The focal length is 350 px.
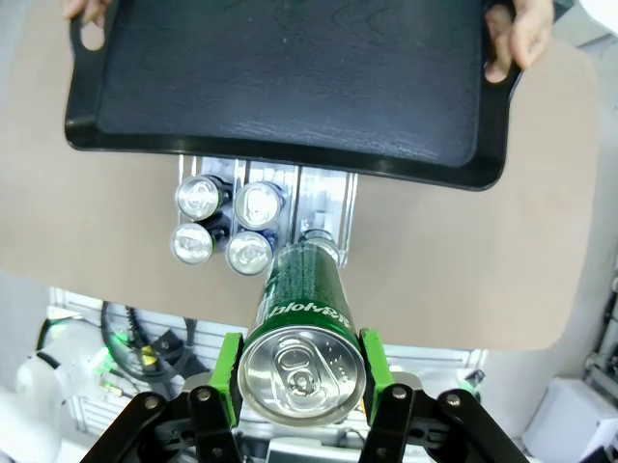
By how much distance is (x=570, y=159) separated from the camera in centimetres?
49.9

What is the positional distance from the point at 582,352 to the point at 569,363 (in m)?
0.114

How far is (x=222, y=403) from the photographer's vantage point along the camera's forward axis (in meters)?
0.089

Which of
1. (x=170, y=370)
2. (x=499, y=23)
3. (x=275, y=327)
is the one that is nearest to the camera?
(x=275, y=327)

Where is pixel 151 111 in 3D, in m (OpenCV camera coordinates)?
(-0.144, -0.117, 0.282)

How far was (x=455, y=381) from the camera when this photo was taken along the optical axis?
2.298 ft

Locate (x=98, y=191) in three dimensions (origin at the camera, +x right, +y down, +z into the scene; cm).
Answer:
(-35.4, -8.2, 51.1)

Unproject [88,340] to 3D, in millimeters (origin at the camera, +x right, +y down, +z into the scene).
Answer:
(-498, 227, 659)

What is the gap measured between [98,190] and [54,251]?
158mm

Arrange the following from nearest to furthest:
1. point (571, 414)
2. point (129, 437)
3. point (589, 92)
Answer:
1. point (129, 437)
2. point (589, 92)
3. point (571, 414)

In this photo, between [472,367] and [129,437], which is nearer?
[129,437]

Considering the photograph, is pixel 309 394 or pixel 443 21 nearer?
pixel 309 394

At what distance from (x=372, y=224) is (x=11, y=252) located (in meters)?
0.706

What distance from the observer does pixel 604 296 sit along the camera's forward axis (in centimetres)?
149.0

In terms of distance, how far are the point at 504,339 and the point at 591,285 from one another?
1.515m

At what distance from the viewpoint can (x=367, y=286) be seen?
0.537m

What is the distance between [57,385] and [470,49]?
0.821 meters

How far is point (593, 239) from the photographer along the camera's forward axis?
144.0 centimetres

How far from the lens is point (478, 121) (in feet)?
0.927

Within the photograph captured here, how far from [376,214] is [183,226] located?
0.905 feet

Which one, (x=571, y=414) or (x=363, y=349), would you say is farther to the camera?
(x=571, y=414)

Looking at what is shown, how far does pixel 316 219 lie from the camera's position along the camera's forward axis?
1.668 feet

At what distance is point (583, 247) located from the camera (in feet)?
1.724
